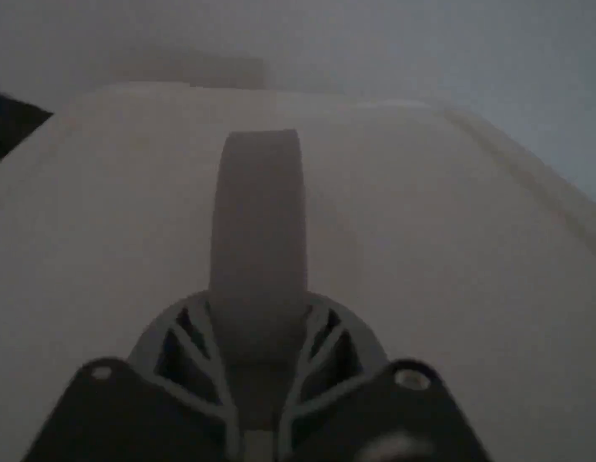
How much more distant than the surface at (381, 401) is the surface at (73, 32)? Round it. 0.32 m
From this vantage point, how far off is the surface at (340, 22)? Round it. 0.41 m
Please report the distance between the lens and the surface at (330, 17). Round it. 0.41 m
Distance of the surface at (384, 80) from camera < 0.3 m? nope
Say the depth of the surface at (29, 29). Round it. 0.39 m
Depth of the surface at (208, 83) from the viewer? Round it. 0.43 m
